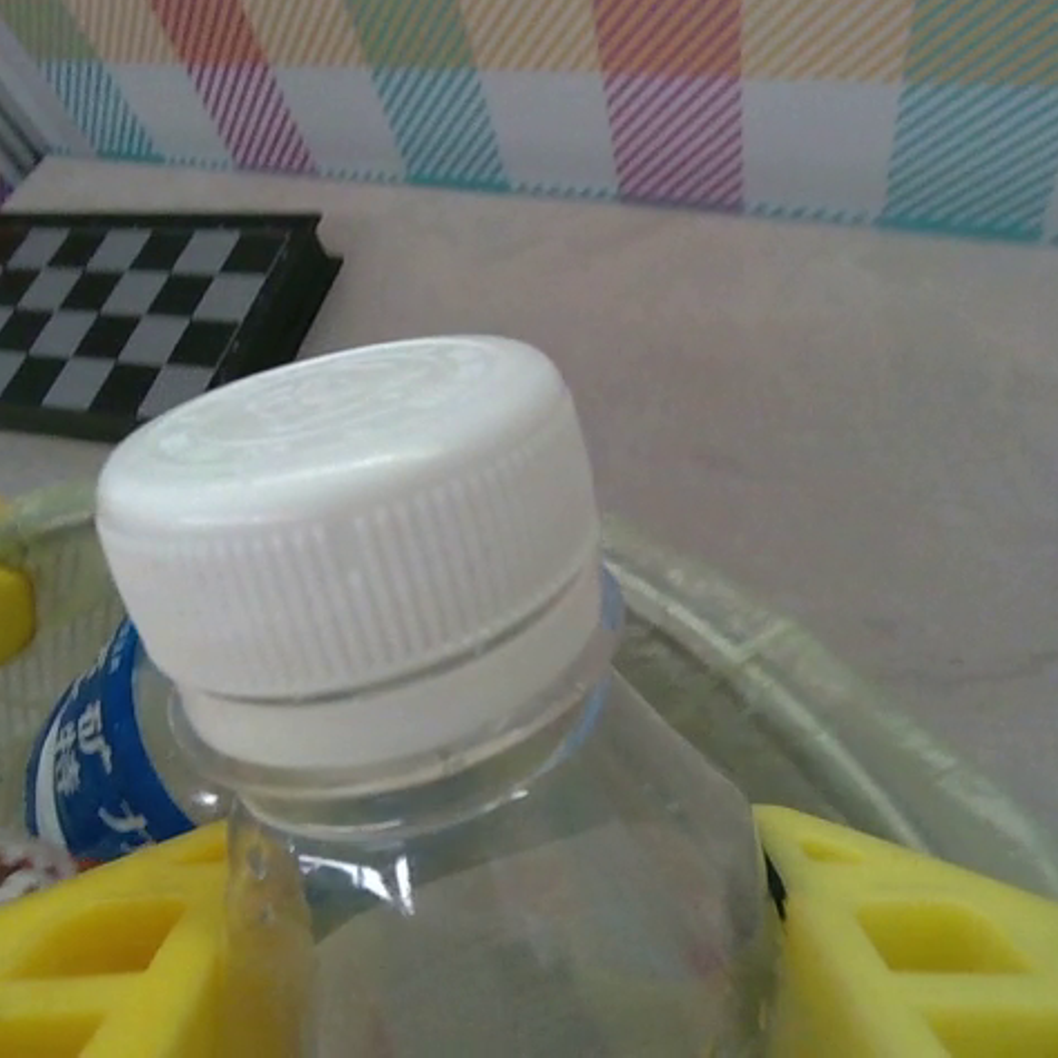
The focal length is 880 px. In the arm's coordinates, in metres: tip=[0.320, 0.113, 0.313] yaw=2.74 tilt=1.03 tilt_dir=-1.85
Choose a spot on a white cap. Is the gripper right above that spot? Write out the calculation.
White cap: at (351, 534)
Spot straight below the gripper: (517, 856)
Gap right in the picture ≈ 0.001 m
Gap up in the picture ≈ 0.009 m
Picture right, in the arm's axes = (cos(yaw), sin(yaw)) = (cos(2.74), sin(2.74)) = (-0.920, 0.391)
Picture up, in the arm's axes = (-sin(yaw), cos(yaw)) = (-0.391, -0.920)
Move = gap right × picture right + gap up × picture up = 0.001 × (-0.920, 0.391) + 0.009 × (-0.391, -0.920) = (-0.004, -0.008) m
Target = tip + move = (0.320, 0.113) + (-0.004, -0.008) = (0.316, 0.105) m
Distance to move = √((-0.004)² + (-0.008)²) = 0.009 m
Lined up (within 0.02 m)? 0.009 < 0.02, so yes
